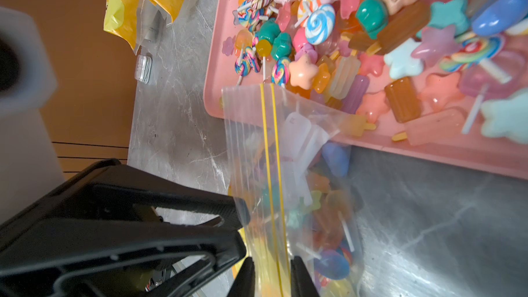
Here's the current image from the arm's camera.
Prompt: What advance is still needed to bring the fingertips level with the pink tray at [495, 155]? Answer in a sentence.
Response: The remaining forward travel before the fingers are even with the pink tray at [495, 155] is 29mm.

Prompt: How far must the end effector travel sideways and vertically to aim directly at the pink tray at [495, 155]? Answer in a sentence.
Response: The planar move that aligns the end effector with the pink tray at [495, 155] is 116mm to the right and 42mm up.

